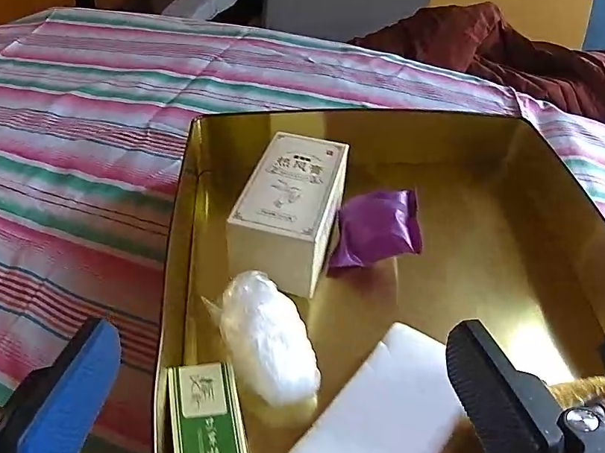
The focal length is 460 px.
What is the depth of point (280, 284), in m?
0.270
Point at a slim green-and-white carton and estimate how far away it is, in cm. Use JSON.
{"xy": [210, 445], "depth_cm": 17.3}
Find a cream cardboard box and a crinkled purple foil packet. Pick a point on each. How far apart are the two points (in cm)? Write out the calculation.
Cream cardboard box: pixel (287, 212), depth ≈ 25.8 cm
Crinkled purple foil packet: pixel (377, 229), depth ≈ 28.2 cm
Difference in the image plane ≈ 5.7 cm
Depth difference = 28.2 - 25.8 = 2.4 cm
Total distance = √(difference in the image plane² + depth difference²) = √(5.7² + 2.4²) = 6.2 cm
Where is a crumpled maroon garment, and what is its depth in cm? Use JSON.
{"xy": [545, 60], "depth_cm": 58.9}
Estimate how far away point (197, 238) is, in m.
0.309
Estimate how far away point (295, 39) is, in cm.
56.6
